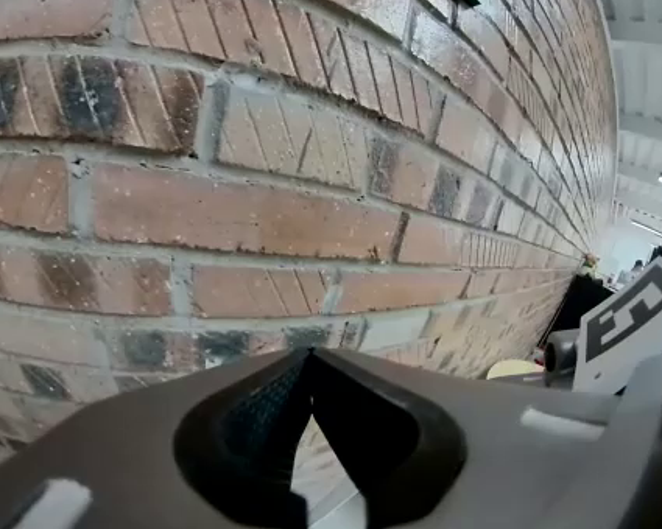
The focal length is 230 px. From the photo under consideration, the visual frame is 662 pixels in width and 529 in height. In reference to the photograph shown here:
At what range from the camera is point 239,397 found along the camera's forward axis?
0.07 m

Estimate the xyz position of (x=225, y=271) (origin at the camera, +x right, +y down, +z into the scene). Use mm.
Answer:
(-76, 6, 160)

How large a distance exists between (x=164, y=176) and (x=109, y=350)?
151 mm

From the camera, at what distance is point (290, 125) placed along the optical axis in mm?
135

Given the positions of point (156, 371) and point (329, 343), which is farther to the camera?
point (329, 343)

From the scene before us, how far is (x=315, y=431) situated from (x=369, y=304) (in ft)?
0.84

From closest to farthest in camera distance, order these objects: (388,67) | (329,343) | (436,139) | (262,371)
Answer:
(262,371), (388,67), (436,139), (329,343)

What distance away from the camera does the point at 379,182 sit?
187 millimetres

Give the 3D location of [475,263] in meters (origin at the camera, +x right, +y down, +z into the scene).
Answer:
(0.221, 0.002, 0.333)

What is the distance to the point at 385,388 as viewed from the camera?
73 mm

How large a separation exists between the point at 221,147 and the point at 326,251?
11.1 cm

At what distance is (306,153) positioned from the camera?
148mm

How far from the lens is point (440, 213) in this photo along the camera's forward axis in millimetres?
240

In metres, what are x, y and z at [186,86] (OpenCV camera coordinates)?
(-0.081, -0.100, 0.096)

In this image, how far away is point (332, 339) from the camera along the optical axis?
0.25 m

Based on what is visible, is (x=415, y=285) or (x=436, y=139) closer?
(x=436, y=139)

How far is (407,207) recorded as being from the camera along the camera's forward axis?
0.21 m

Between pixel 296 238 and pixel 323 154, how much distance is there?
6.5cm

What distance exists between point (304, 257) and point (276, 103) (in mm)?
114

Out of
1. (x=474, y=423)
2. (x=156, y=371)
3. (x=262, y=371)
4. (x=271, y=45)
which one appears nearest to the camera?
(x=474, y=423)

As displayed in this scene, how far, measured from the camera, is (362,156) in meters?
0.17

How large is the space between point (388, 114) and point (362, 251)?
0.386ft

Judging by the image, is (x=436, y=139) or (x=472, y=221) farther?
(x=472, y=221)
